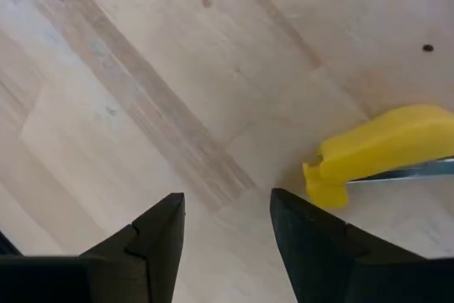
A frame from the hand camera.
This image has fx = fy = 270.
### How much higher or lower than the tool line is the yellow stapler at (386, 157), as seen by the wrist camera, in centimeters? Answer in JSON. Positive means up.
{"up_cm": 2.8}

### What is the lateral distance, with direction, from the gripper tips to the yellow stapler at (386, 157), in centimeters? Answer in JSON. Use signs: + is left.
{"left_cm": -4.2}

